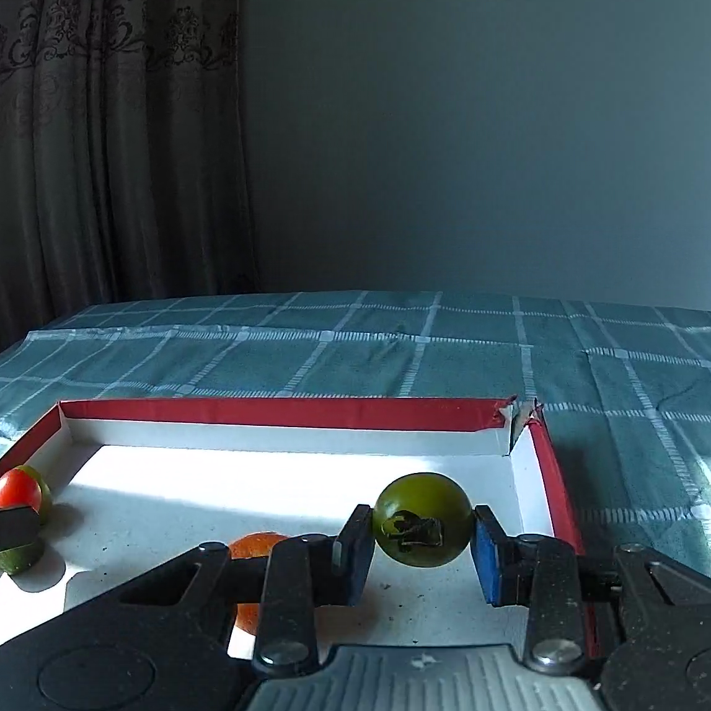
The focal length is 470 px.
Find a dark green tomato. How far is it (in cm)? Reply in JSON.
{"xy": [421, 516], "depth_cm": 12.7}
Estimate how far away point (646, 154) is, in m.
0.767
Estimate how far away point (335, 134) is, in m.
1.003
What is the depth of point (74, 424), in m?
0.265
